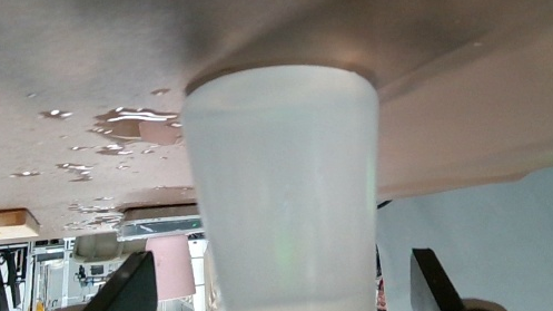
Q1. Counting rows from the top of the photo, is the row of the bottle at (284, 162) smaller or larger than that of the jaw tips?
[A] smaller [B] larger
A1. [A] smaller

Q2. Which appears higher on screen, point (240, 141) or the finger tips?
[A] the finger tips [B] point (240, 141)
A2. [B] point (240, 141)

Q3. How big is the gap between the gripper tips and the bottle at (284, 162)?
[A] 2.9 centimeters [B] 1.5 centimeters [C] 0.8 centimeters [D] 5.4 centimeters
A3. [D] 5.4 centimeters

